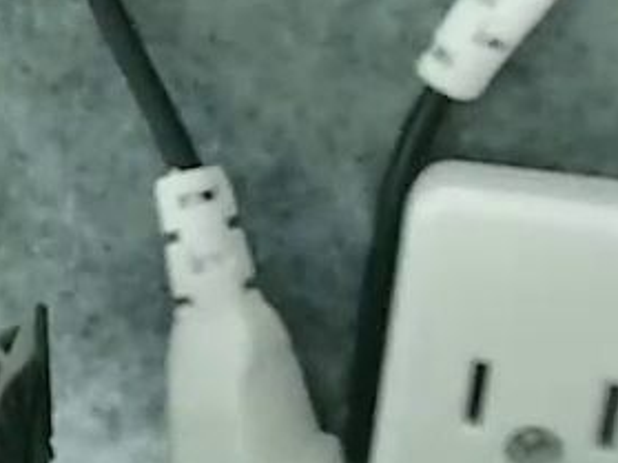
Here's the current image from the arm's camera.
How far off is point (x=577, y=213) from whoever took this picture? 10.0 centimetres.
Can you estimate how far the white two-prong plug at pixel (x=235, y=410) is from the white outlet socket at pixel (x=546, y=377)? 3.1 centimetres.
Estimate the distance between the camera and the white two-prong plug at pixel (x=235, y=410). 10.6 centimetres.
If you measured straight from point (x=36, y=271) to point (x=238, y=184) with a ruler, what would you get? 2.9 centimetres.
